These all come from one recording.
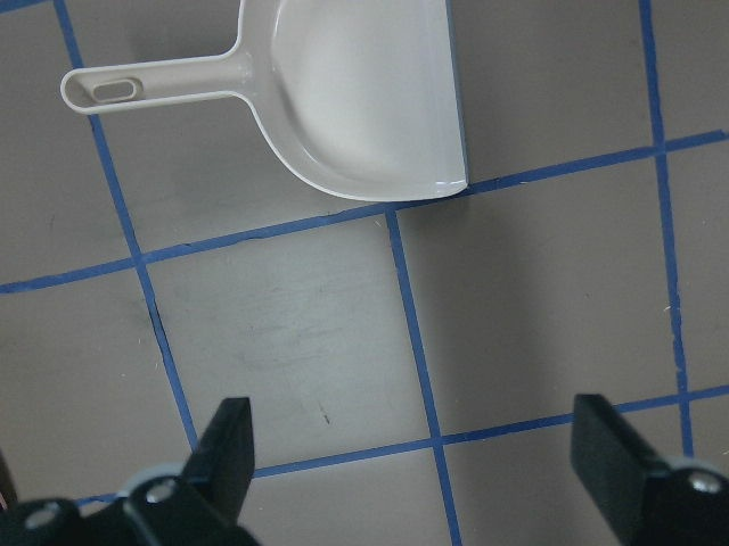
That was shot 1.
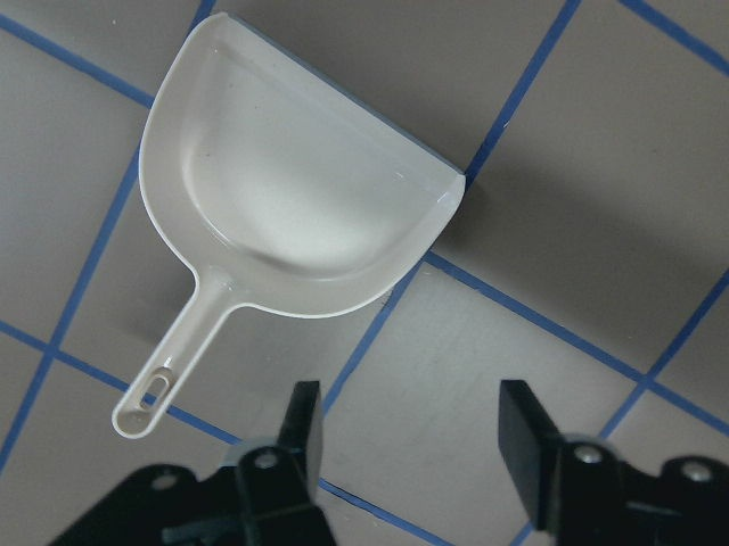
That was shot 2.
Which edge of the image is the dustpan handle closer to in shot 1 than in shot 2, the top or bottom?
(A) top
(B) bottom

(A) top

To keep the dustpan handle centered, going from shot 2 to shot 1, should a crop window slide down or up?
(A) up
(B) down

(A) up

